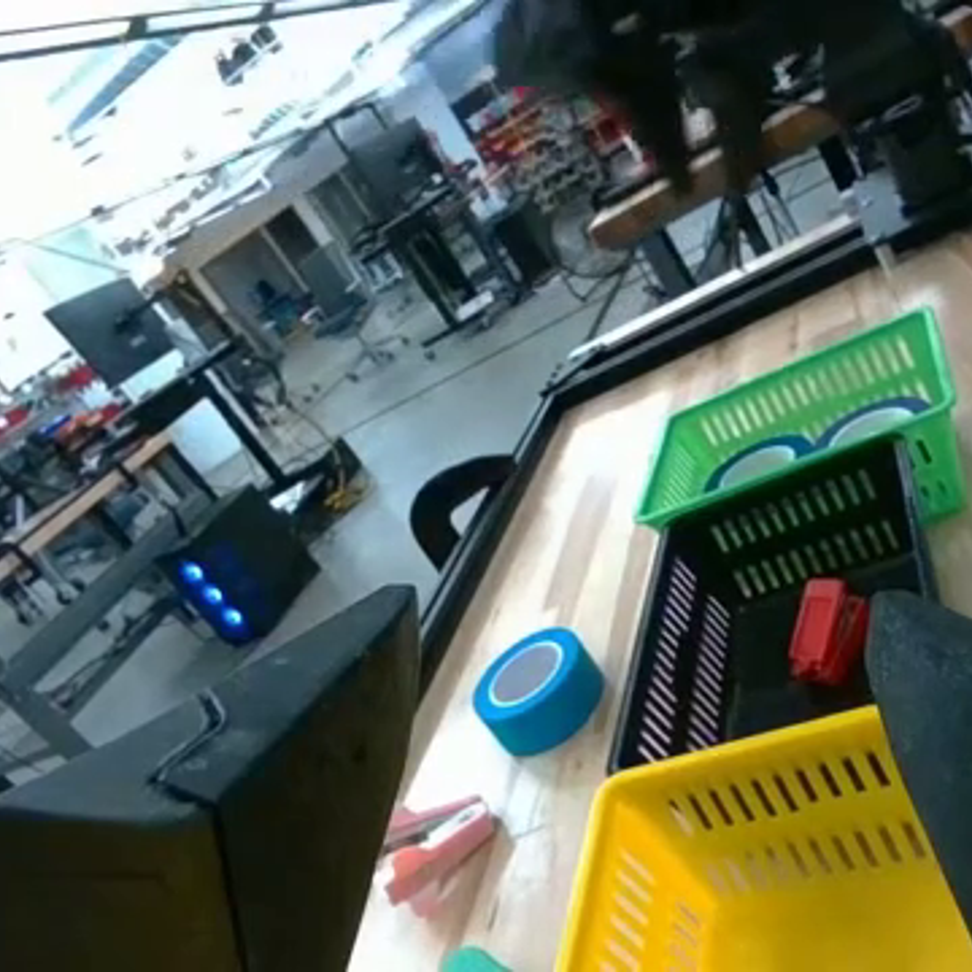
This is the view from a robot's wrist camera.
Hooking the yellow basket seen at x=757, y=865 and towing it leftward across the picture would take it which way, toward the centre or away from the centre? toward the centre
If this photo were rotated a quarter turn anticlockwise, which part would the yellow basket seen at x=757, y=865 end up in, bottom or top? top
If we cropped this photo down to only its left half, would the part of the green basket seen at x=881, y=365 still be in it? no
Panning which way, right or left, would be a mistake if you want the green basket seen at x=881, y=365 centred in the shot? left
